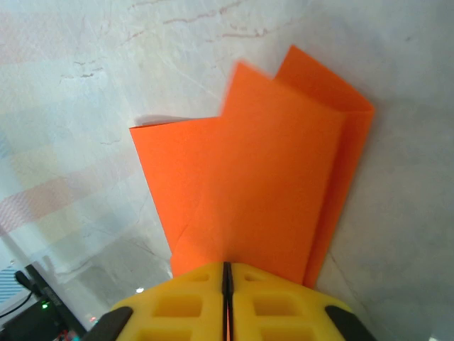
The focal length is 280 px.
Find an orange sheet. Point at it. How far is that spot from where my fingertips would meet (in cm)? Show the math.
Where the fingertips would meet: pixel (228, 276), depth ≈ 9.3 cm
Orange sheet: pixel (250, 184), depth ≈ 6.9 cm
Forward = object depth - fingertip depth = 6.9 - 9.3 = -2.4 cm
Right of the fingertips ≈ 0.5 cm
Down from the fingertips ≈ -3.2 cm
Straight-line distance = sqrt(forward^2 + right^2 + down^2) = sqrt((-2.4)^2 + 0.5^2 + (-3.2)^2) = 4.0 cm
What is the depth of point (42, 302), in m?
0.419
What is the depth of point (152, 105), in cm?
8.5
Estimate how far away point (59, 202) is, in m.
0.198
